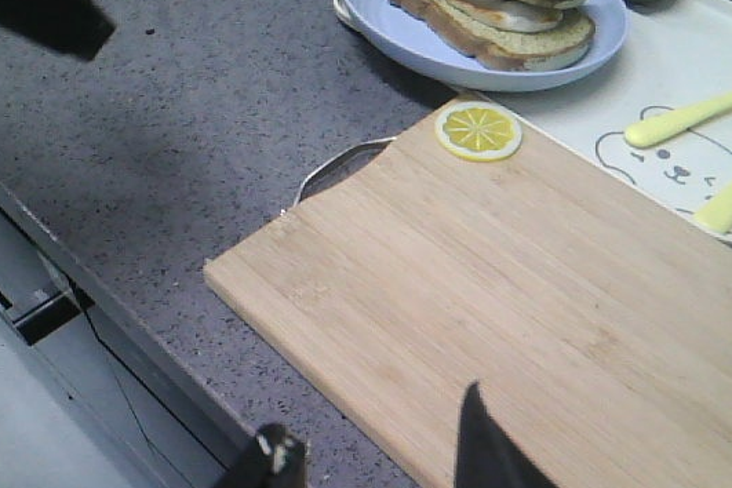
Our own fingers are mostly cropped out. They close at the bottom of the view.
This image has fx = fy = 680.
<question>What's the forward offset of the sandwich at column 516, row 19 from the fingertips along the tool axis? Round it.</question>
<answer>43cm.</answer>
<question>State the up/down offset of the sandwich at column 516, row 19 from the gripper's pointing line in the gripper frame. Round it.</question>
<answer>Up by 8cm.</answer>
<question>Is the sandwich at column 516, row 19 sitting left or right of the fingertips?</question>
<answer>Right.</answer>
